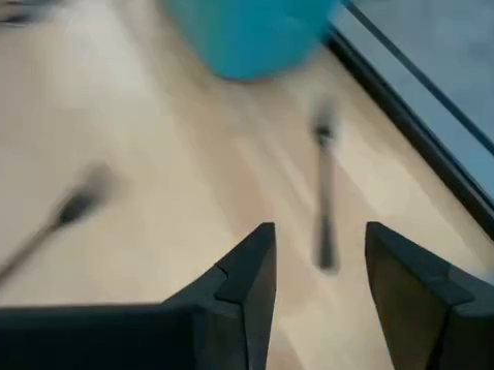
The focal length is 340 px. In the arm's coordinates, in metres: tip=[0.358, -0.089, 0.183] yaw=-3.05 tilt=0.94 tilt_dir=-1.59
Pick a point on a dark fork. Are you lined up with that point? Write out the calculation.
Dark fork: at (325, 196)
Going straight down, the gripper lands at: (261, 340)
Gap right in the image ≈ 0.058 m
Gap up in the image ≈ 0.136 m
Image right, in the arm's axes = (cos(yaw), sin(yaw)) = (cos(-3.05), sin(-3.05)) = (-0.996, -0.091)
Image up, in the arm's axes = (-sin(yaw), cos(yaw)) = (0.091, -0.996)
Move = gap right · image right + gap up · image up = 0.058 · (-0.996, -0.091) + 0.136 · (0.091, -0.996) = (-0.045, -0.141) m
New position = tip + move = (0.358, -0.089) + (-0.045, -0.141) = (0.313, -0.230) m
Length of the move = √((-0.045)² + (-0.141)²) = 0.148 m
Lined up (within 0.02 m)? 0.148 ≥ 0.02, so no
